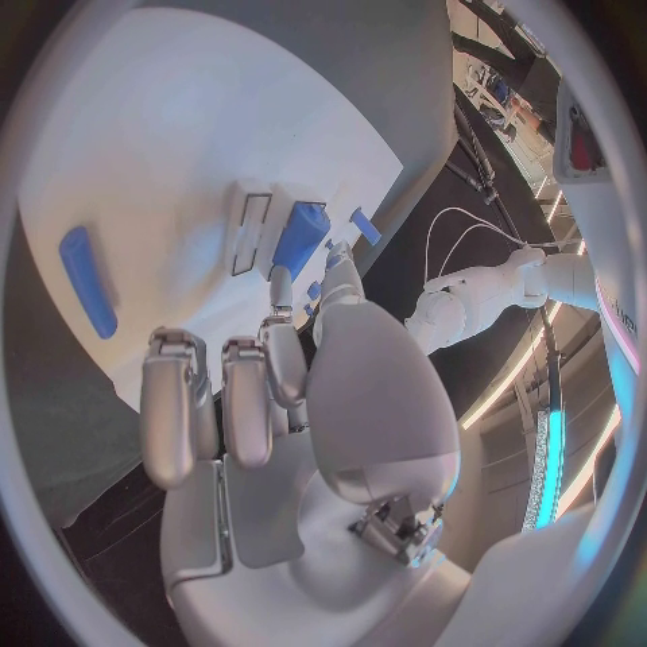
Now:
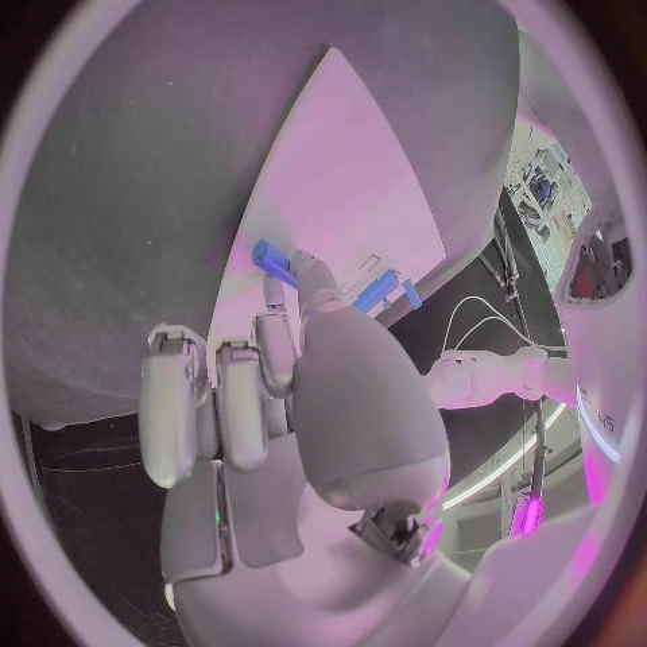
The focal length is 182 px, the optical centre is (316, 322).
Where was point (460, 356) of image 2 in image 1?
[446, 282]
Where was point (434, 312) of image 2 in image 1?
[407, 239]
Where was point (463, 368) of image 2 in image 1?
[452, 297]
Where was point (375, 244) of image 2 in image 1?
[259, 180]
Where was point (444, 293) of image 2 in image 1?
[415, 216]
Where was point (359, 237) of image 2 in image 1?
[216, 184]
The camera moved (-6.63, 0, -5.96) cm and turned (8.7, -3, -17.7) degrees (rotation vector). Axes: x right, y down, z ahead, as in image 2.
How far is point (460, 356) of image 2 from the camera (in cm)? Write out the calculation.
Same point in image 1: (446, 282)
Lens distortion: too large to triangulate
Estimated depth ~ 35.1 cm
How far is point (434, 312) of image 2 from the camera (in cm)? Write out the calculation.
Same point in image 1: (407, 239)
Lens distortion: too large to triangulate
Estimated depth ~ 68.1 cm
